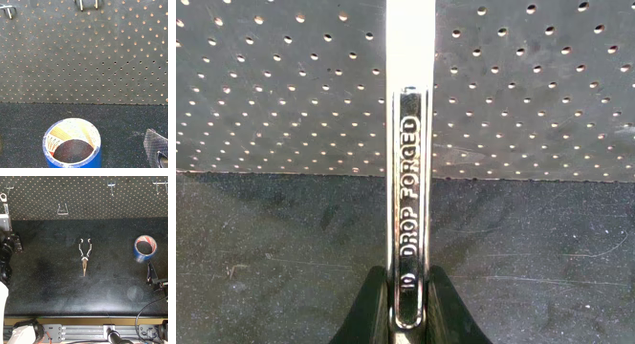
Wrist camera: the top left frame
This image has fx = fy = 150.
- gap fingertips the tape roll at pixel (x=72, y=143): 19.9 cm
